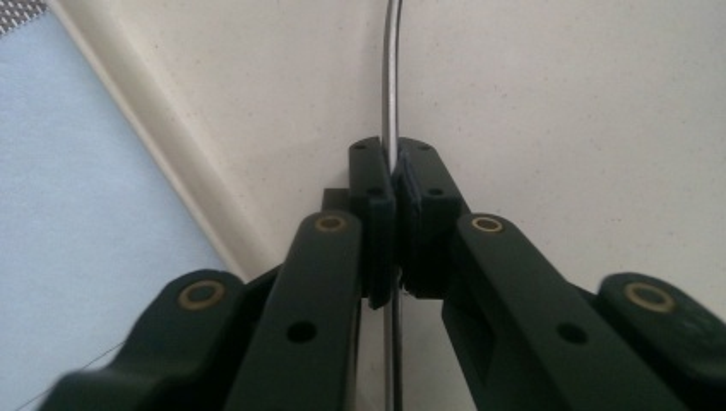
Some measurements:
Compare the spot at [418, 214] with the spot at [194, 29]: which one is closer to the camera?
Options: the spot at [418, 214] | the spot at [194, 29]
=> the spot at [418, 214]
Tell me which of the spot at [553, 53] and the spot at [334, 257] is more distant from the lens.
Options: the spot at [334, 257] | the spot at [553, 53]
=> the spot at [553, 53]
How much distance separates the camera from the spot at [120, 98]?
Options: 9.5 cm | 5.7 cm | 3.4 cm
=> 9.5 cm
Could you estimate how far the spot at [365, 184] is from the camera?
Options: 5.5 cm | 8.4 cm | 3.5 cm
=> 8.4 cm
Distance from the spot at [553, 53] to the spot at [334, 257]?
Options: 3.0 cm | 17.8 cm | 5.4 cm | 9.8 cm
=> 9.8 cm
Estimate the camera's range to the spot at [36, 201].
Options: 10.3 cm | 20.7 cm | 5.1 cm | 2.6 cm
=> 10.3 cm
